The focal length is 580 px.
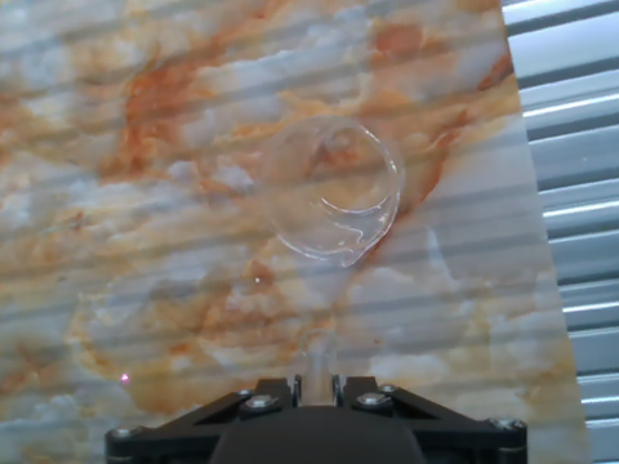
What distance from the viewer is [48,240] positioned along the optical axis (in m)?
0.564

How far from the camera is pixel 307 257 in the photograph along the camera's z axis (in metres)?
0.508

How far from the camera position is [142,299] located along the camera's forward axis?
554 millimetres

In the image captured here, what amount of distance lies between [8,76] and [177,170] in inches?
7.04

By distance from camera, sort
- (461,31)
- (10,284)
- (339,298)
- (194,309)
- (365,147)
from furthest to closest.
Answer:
(10,284) > (194,309) > (339,298) > (365,147) > (461,31)

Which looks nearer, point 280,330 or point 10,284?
point 280,330

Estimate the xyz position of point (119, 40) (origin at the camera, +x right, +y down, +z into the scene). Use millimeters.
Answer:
(-163, -164, 506)

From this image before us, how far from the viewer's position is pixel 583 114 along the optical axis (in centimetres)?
43.4

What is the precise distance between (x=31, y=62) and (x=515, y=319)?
1.561ft

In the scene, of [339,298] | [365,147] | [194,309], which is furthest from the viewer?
[194,309]

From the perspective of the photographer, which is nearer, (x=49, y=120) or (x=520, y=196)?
(x=520, y=196)

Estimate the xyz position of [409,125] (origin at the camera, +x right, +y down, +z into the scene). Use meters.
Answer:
(0.080, -0.085, 0.464)

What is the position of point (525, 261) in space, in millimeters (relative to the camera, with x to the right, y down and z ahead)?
(174, 23, 465)

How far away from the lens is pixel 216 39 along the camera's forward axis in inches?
19.14

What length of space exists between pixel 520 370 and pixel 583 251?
0.366ft

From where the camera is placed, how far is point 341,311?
0.510 meters

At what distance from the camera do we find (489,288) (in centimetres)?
47.6

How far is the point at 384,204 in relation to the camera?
0.482 meters

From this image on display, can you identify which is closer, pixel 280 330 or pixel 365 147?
pixel 365 147

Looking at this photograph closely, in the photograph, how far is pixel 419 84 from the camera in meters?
0.456

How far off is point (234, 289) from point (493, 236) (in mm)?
231

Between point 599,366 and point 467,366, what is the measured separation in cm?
10.4

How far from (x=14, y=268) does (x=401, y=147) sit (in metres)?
0.392
